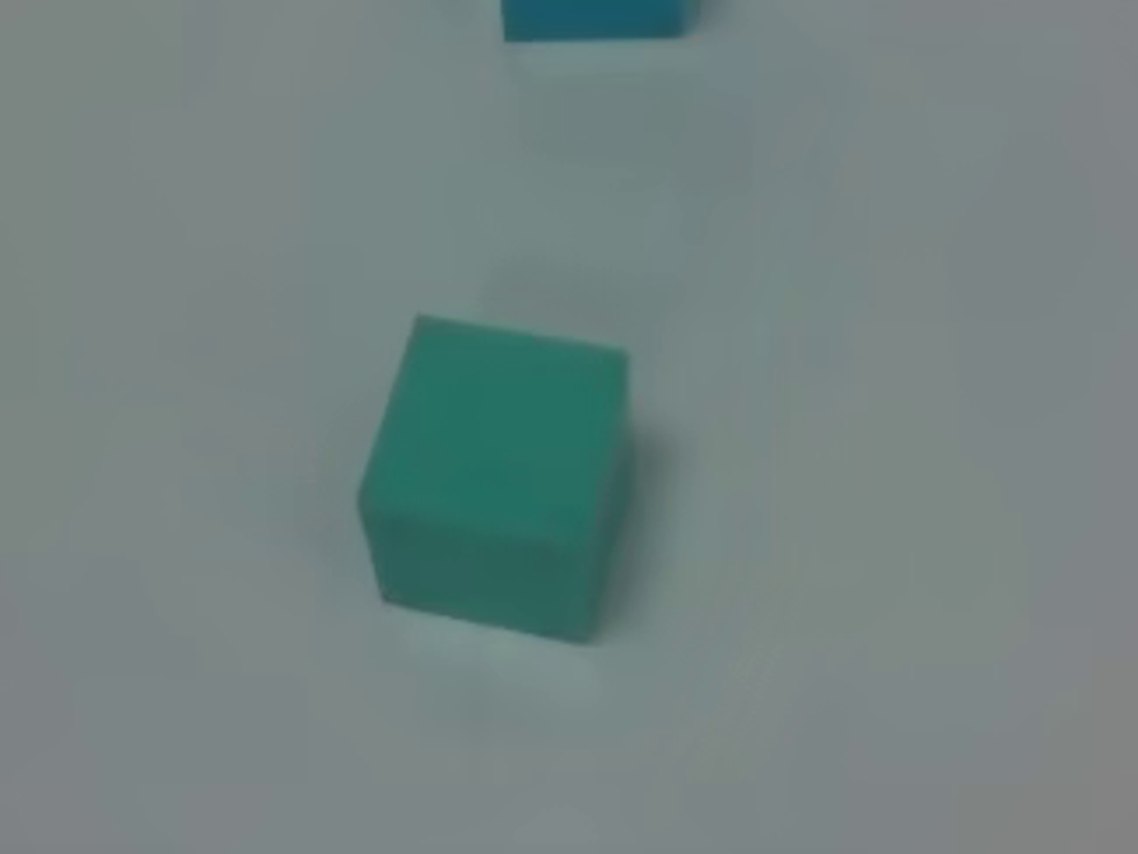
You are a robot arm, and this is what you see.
**How wide does the hand have to open to take the teal-green cube located at (x=502, y=453)?
[A] 8 cm
[B] 4 cm
[C] 14 cm**
[B]

**Depth reading at the teal-green cube located at (x=502, y=453)?
[A] 36 cm
[B] 71 cm
[C] 272 cm
[D] 139 cm**
[A]

